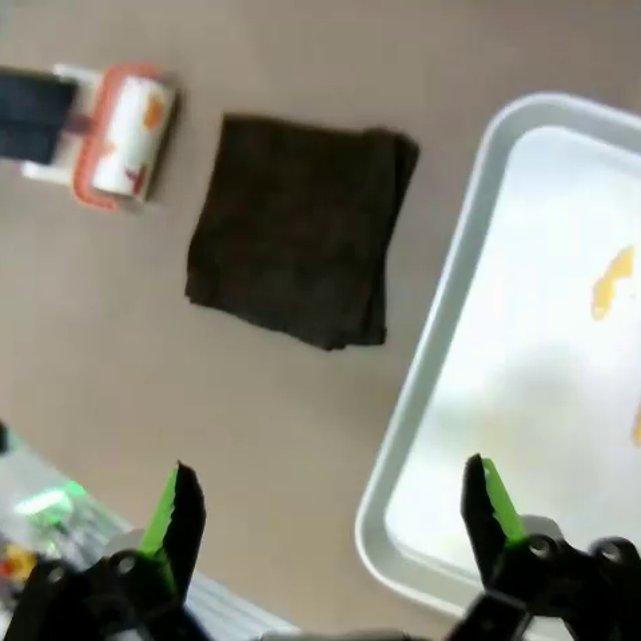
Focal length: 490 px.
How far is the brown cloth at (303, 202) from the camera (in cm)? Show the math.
Real size ≈ 15.5 cm
Edges: (280, 330), (317, 127)
Size in the image = √((317 - 280)² + (330 - 127)²) = 206 px
Distance from the camera = focal length × real size / size in the image = 490 × 15.5 / 206 = 36.9 cm
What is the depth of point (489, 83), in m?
0.30
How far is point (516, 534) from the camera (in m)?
0.09
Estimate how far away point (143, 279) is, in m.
0.43
